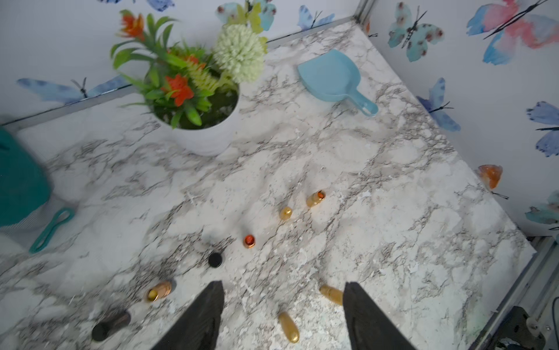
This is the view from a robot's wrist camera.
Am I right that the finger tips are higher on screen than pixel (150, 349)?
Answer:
Yep.
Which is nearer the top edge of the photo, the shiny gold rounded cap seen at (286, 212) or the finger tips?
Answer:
The shiny gold rounded cap seen at (286, 212).
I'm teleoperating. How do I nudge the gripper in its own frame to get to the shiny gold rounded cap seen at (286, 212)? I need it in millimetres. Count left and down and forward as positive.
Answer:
[-7, +105, +204]
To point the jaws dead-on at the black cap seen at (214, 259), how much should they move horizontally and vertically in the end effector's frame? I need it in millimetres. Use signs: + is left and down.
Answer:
[+95, +130]
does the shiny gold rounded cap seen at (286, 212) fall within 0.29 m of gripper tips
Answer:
Yep.
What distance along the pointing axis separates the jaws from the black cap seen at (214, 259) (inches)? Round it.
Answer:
5
